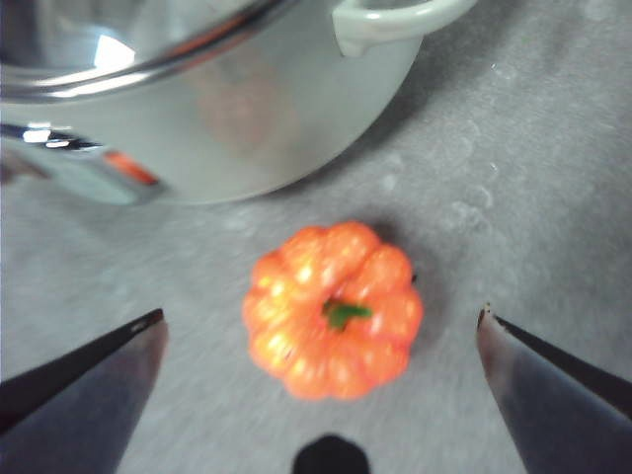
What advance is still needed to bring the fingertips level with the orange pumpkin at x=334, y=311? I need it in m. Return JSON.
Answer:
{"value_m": 0.051}
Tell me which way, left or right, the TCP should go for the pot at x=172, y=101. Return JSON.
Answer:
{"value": "left"}
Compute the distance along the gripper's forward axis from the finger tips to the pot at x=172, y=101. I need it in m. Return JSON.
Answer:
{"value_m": 0.033}
